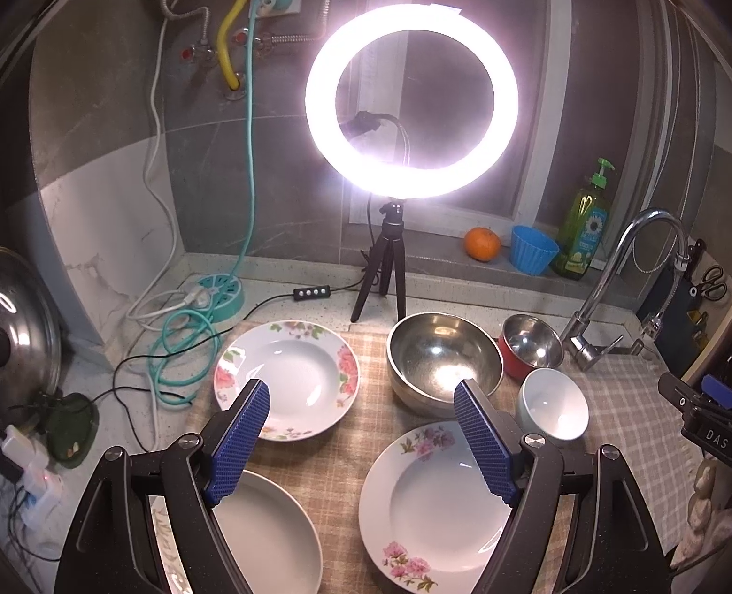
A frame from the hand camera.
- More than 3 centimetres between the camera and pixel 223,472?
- Yes
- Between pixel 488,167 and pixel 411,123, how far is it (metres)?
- About 0.240 metres
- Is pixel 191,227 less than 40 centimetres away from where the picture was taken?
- No
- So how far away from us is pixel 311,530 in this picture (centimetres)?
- About 19.3 centimetres
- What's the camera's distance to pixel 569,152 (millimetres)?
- About 472 millimetres
